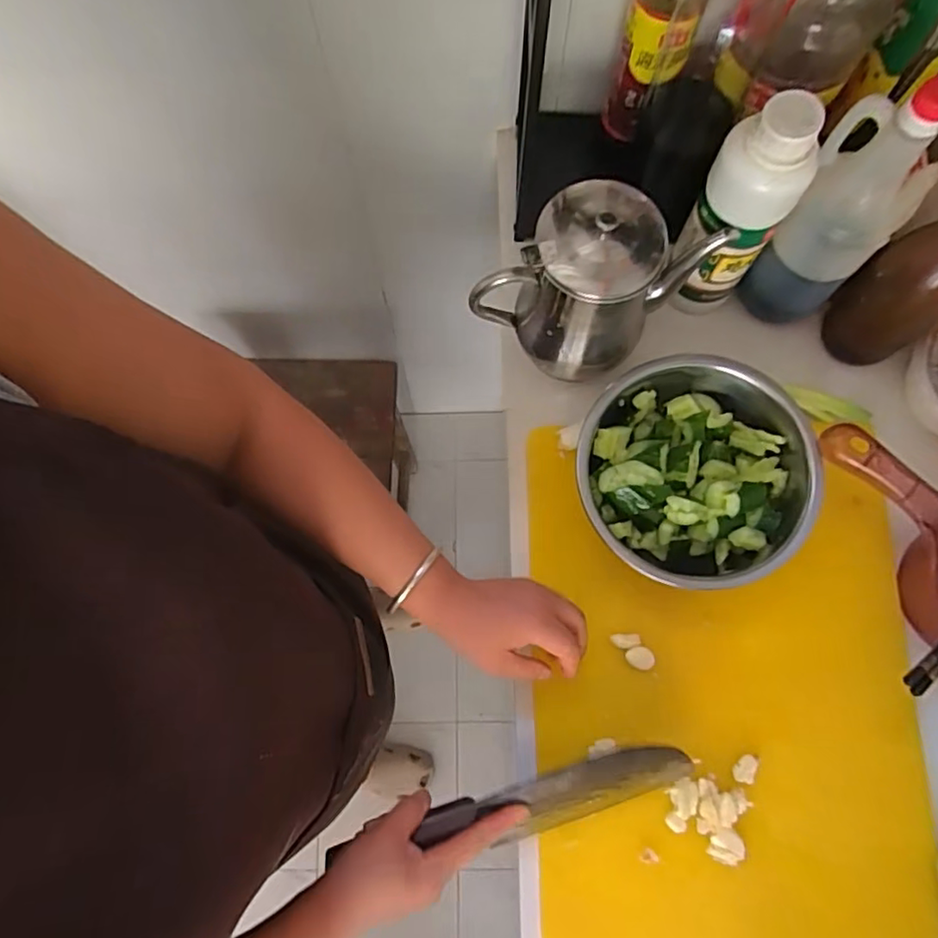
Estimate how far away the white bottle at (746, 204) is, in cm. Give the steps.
Edges: (804, 91), (691, 307)
True span ~ 21.1 cm
Apparent span = sqrt((804 - 691)**2 + (307 - 91)**2) = 244 px
Focal length ~ 590 px
Depth = focal length * true span / apparent span = 590 * 21.1 / 244 = 51.0 cm
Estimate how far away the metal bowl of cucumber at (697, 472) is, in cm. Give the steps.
Edges: (575, 472), (822, 472)
True span ~ 21.7 cm
Apparent span = 822 - 575 = 247 px
Depth = focal length * true span / apparent span = 590 * 21.7 / 247 = 51.8 cm
